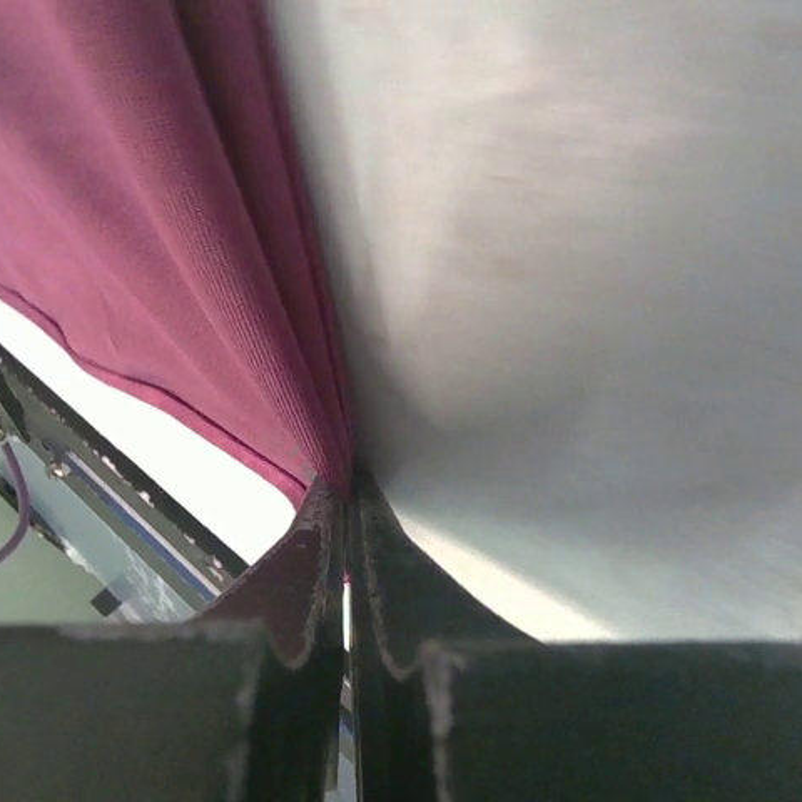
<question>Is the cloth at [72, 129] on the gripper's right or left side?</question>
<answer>Left</answer>
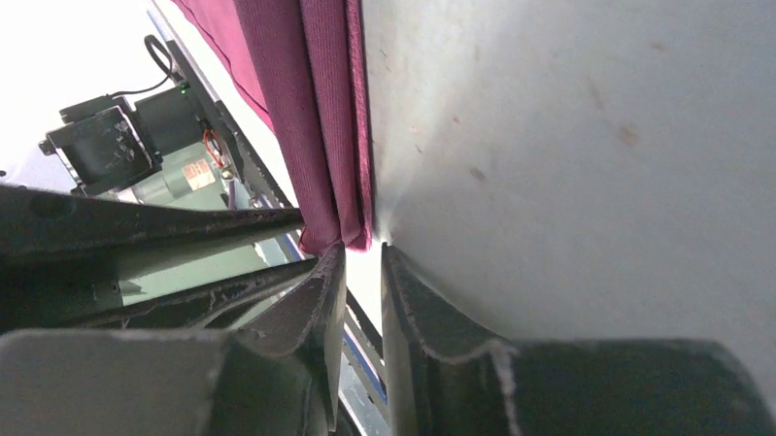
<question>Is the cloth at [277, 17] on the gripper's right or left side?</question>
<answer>Left</answer>
